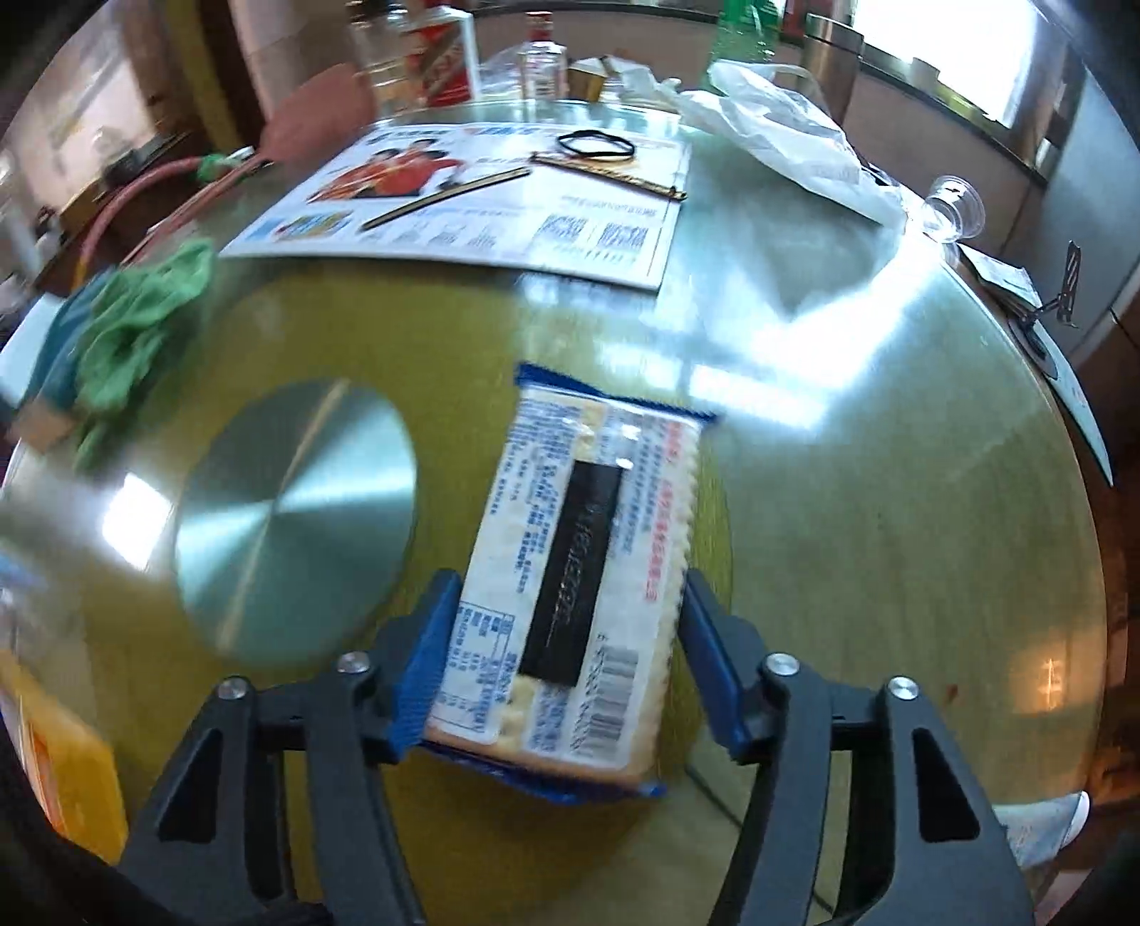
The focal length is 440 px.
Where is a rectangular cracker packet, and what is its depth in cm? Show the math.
Pixel: (578, 570)
Edges: (469, 563), (676, 616)
Apparent size = sqrt((676 - 469)^2 + (616 - 563)^2) = 214 px
True size ≈ 5.2 cm
Depth = focal length * true size / apparent size = 440 * 5.2 / 214 = 10.7 cm
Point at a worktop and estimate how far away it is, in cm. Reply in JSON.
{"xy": [891, 499], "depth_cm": 15.0}
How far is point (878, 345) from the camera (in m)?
0.18
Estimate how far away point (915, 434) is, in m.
0.16
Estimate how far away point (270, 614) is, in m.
0.12
